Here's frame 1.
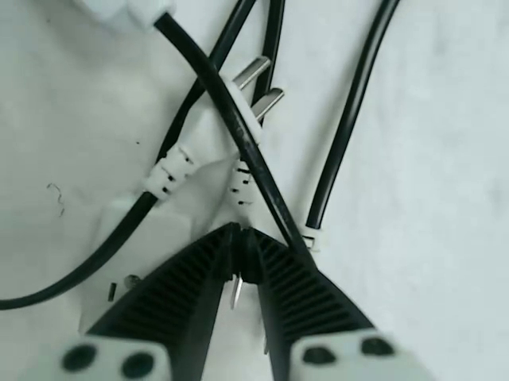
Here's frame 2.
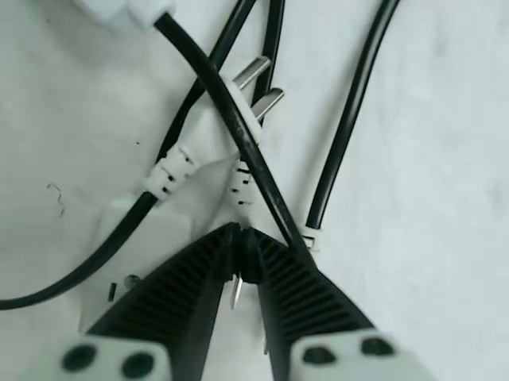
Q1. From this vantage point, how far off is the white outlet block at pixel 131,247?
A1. approx. 11.9cm

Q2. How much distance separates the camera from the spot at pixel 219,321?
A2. approx. 13.7cm

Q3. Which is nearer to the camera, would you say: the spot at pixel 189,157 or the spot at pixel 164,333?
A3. the spot at pixel 164,333

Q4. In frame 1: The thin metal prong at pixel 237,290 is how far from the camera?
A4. approx. 13.3cm

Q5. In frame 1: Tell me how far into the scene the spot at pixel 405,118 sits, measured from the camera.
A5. approx. 12.5cm

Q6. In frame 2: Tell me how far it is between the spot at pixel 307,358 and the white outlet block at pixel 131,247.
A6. approx. 7.2cm

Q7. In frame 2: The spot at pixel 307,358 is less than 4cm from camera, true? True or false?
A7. false

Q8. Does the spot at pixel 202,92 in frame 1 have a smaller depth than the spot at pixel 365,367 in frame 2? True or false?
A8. false

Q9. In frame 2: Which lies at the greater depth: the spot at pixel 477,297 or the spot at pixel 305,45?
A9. the spot at pixel 477,297

